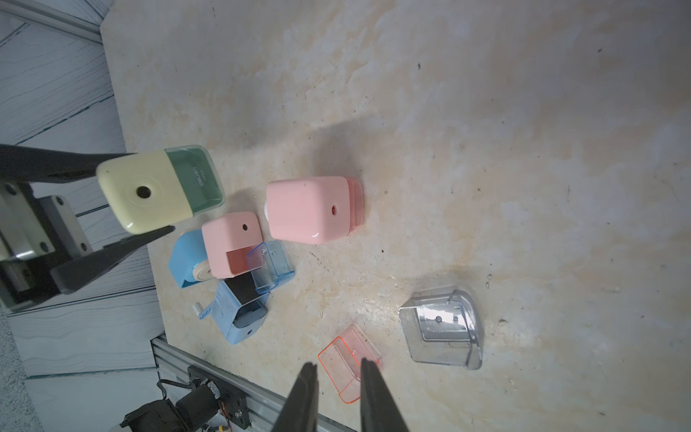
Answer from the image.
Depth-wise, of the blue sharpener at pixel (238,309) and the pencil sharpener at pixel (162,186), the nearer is the pencil sharpener.
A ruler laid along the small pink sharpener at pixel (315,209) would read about 96 millimeters.
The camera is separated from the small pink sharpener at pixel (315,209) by 197 millimeters.
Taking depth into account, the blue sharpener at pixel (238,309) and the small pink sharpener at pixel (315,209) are 240 millimeters apart.
